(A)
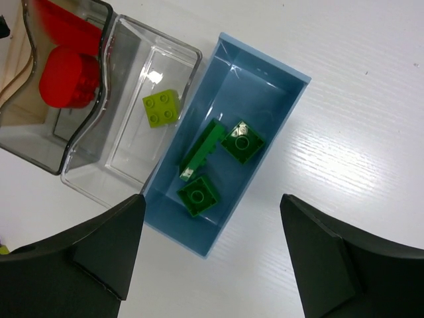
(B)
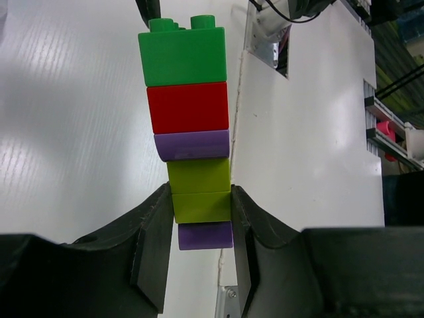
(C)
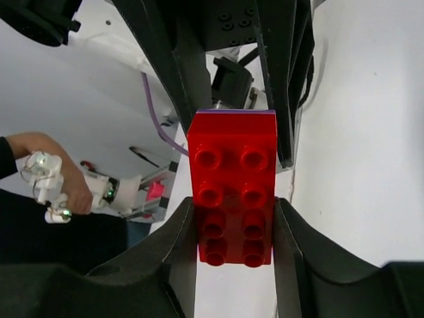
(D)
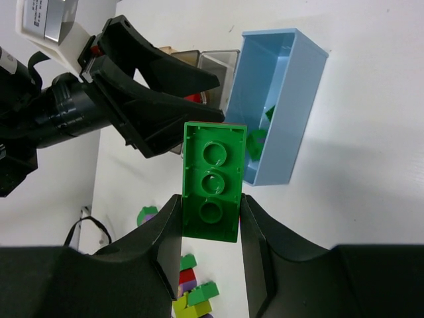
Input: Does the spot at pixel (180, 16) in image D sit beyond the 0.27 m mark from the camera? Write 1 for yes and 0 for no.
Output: 1
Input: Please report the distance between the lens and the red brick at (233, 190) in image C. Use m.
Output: 0.128
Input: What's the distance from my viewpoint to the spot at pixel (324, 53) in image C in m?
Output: 0.563
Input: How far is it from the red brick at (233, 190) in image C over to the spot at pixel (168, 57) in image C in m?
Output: 0.067
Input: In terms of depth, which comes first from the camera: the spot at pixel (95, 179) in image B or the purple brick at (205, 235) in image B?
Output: purple brick at (205, 235) in image B
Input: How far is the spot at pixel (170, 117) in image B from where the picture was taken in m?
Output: 0.107
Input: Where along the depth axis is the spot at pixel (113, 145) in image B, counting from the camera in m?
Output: 0.315
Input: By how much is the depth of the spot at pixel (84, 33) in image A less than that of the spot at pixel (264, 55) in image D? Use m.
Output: 0.084
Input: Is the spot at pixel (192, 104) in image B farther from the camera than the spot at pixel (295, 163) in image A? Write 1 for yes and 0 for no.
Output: 0
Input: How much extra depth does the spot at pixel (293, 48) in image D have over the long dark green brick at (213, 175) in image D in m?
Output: 0.123
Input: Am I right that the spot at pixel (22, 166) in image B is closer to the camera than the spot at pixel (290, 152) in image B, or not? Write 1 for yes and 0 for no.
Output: 1
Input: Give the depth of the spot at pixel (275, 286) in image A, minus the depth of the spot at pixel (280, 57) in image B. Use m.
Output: -0.264
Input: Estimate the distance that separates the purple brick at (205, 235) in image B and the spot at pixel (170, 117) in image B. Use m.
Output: 0.073
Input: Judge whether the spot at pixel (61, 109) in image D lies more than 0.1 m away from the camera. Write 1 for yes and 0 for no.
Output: 1
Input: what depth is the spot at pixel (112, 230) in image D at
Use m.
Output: 0.745
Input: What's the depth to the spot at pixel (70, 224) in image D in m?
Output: 0.957
